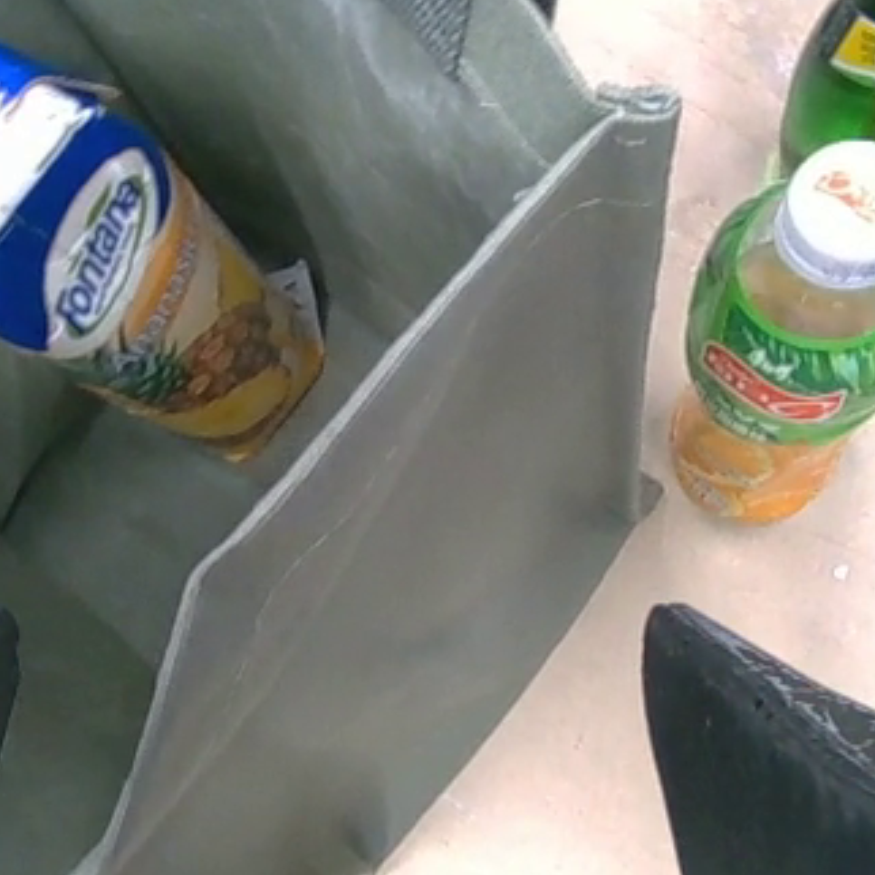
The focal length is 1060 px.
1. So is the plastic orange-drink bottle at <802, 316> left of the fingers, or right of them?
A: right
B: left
A
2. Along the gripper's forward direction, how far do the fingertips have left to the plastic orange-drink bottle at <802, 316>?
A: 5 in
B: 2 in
A
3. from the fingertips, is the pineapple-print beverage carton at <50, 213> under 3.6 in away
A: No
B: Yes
A
